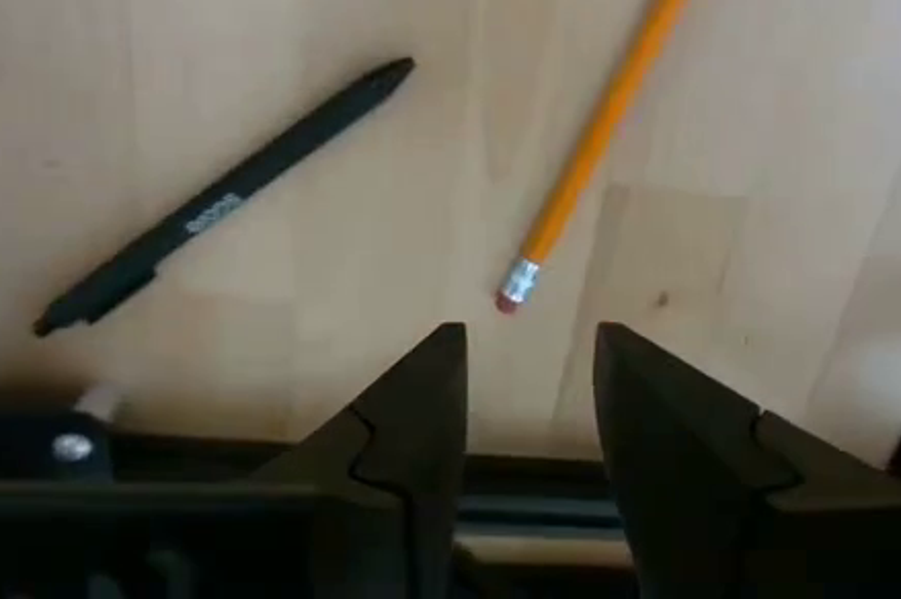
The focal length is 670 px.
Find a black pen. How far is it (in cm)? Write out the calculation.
Location: (128, 271)
Endpoints: (42, 335), (410, 59)
Size in the image = sqrt((410 - 42)^2 + (335 - 59)^2) = 460 px
True size: about 14.2 cm
Distance = focal length * true size / size in the image = 670 * 14.2 / 460 = 20.7 cm
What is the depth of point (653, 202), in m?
0.210
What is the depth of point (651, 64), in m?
0.193
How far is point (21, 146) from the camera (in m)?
0.188
